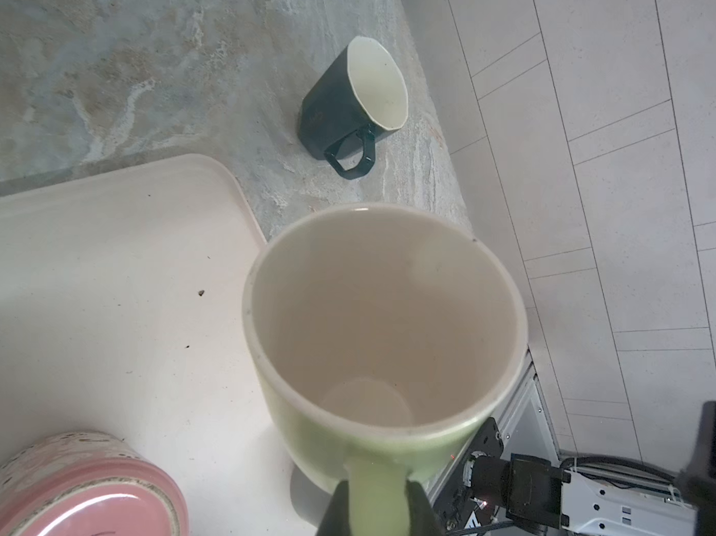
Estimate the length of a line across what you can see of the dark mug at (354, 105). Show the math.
Actual size: about 8.6 cm
Endpoints: (319, 79), (390, 133)
Size in the image = sqrt((390 - 319)^2 + (133 - 79)^2) = 89 px
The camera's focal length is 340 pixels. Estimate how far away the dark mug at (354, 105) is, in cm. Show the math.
Distance from the camera = focal length * actual size / size in the image = 340 * 8.6 / 89 = 32.9 cm
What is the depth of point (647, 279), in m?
0.58
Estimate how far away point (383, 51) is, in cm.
34.7
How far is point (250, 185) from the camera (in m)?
0.36
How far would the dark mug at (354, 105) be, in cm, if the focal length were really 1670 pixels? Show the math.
Distance from the camera = focal length * actual size / size in the image = 1670 * 8.6 / 89 = 161.4 cm
